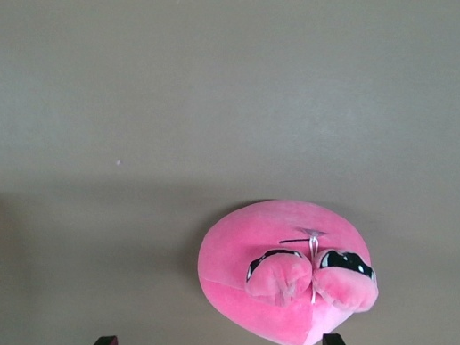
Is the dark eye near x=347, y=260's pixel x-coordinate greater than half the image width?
yes
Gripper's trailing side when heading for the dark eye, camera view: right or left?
left
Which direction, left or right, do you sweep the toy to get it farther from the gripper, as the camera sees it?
right
